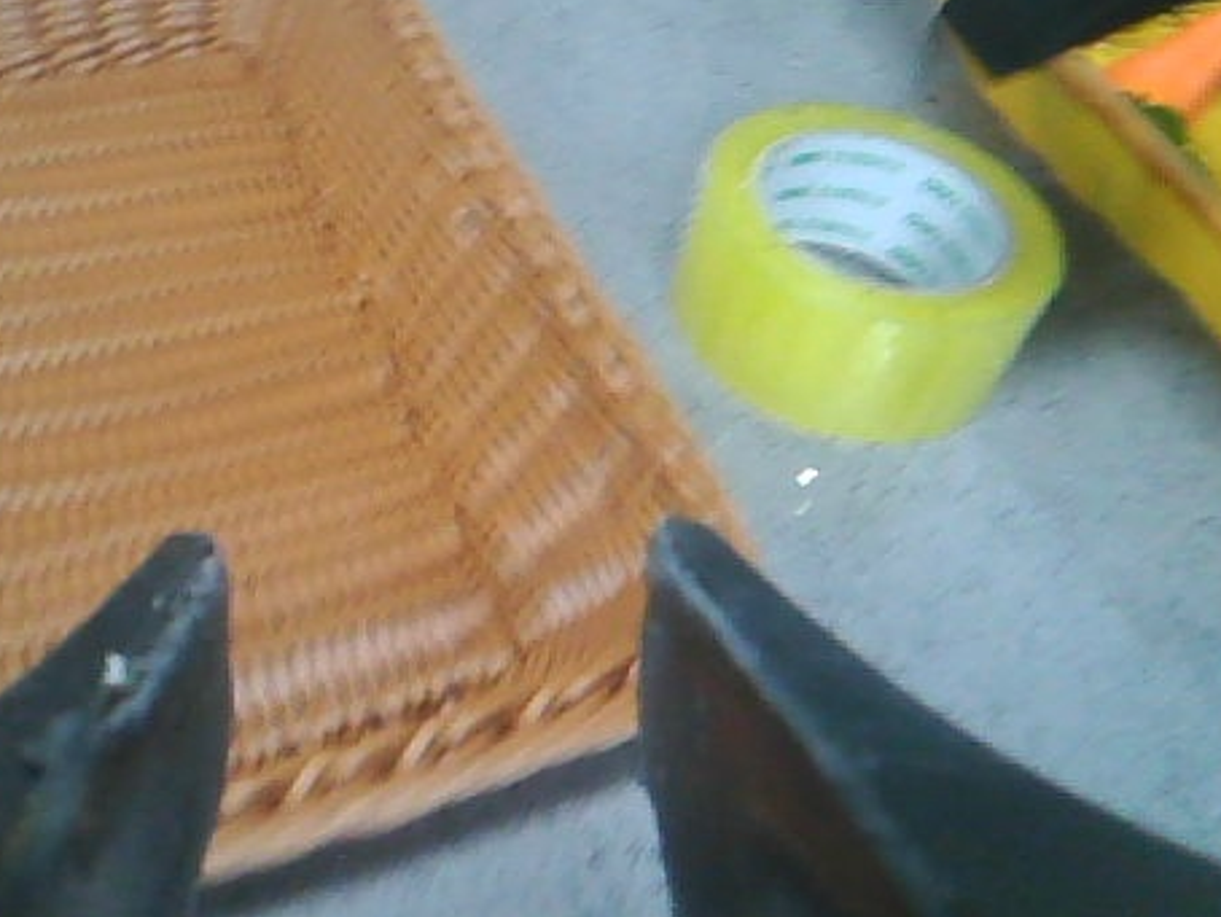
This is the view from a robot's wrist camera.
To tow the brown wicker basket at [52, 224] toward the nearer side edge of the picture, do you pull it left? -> Yes
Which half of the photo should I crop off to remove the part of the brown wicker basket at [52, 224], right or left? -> Left
